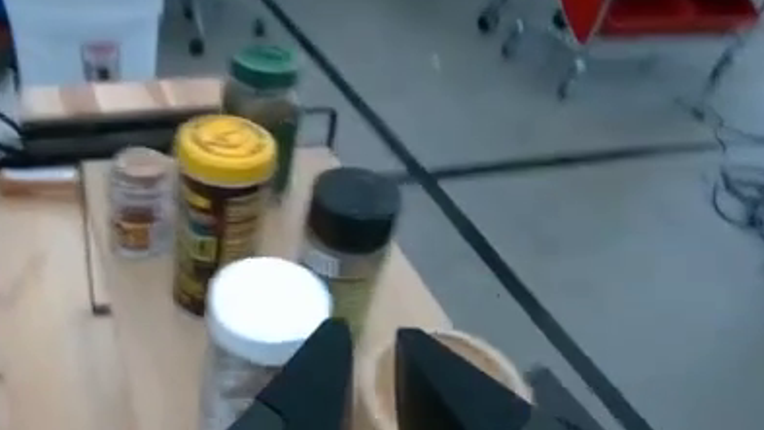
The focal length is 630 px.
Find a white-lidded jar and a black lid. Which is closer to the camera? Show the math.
White-lidded jar: pixel (267, 300), depth ~ 23.3 cm
Black lid: pixel (354, 207), depth ~ 29.1 cm
Comparison: 23.3 < 29.1
Closer: white-lidded jar
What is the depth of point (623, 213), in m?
2.31
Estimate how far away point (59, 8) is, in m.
1.58
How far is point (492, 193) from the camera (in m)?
2.26
